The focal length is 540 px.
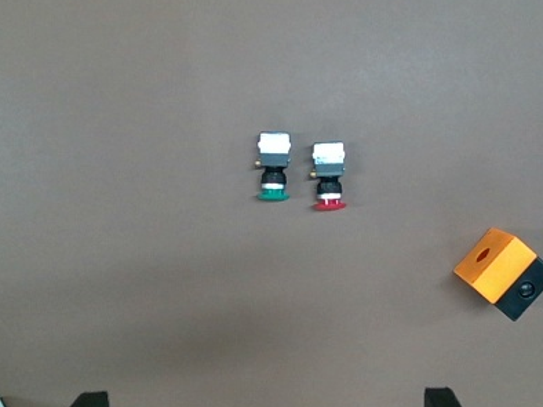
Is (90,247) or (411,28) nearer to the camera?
(411,28)

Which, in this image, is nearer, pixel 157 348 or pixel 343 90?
pixel 343 90

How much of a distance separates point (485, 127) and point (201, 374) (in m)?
0.461

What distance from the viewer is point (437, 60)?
2.025 feet

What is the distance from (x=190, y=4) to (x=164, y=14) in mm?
33

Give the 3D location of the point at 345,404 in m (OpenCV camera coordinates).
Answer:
(0.093, 0.254, 0.667)

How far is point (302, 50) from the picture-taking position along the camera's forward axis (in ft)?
2.050

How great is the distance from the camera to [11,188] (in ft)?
2.170

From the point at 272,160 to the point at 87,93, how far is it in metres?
0.235

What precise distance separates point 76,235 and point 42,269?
62 mm

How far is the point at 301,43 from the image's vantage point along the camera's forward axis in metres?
0.624

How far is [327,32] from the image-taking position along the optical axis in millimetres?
621

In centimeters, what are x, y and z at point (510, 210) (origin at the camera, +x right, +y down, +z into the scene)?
(29.0, 0.8, 63.0)

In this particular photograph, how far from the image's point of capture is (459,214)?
2.080ft

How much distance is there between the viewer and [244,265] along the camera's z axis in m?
0.655

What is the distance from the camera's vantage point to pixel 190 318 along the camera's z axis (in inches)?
26.17

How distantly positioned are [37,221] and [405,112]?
0.463m

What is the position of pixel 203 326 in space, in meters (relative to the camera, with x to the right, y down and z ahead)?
(-0.083, 0.152, 0.665)

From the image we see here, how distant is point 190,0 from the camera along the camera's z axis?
0.625 m

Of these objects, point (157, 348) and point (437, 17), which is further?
point (157, 348)

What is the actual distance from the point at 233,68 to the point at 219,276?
250 mm
